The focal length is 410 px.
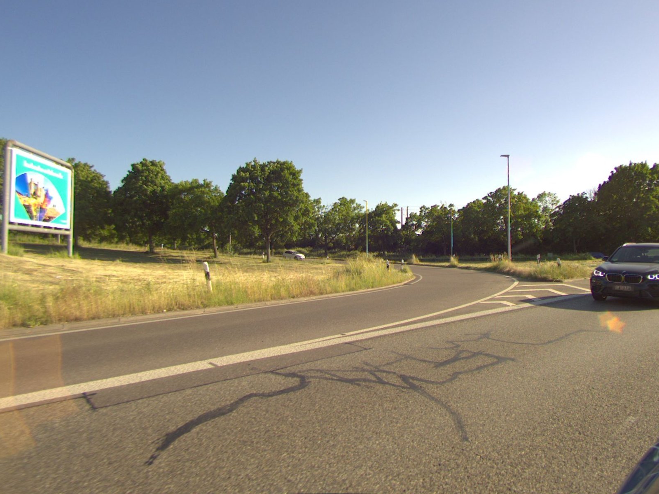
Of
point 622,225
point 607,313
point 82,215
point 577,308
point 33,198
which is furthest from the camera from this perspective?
point 622,225

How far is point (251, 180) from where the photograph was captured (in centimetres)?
5792

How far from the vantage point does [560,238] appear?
76.1m

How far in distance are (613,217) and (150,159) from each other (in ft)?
262

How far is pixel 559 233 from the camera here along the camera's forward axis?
72616mm

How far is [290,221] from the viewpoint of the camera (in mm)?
53948

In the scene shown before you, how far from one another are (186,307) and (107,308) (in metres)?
1.70

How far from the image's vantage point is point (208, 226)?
57707 mm

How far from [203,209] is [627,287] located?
55.9 m

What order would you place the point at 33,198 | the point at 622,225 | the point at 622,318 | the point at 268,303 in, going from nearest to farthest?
the point at 622,318
the point at 268,303
the point at 33,198
the point at 622,225

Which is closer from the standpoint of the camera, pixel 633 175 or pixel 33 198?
pixel 33 198

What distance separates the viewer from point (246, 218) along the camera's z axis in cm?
5416

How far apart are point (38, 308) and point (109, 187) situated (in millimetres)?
67485

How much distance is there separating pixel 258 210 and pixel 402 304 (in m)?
53.4

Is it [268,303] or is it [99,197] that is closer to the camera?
[268,303]

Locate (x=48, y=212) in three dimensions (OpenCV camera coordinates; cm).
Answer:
(-2256, -270, 3315)

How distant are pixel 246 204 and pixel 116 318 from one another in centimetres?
4587

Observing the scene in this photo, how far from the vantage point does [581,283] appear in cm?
1515

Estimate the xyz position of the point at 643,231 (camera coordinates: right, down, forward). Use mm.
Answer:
(59770, -2756, 76865)

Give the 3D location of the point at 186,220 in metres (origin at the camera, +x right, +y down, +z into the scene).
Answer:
(-19.67, -3.59, 56.61)

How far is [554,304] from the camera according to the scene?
991 cm

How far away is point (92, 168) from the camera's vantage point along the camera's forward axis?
64.4m

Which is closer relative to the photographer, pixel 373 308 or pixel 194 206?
pixel 373 308
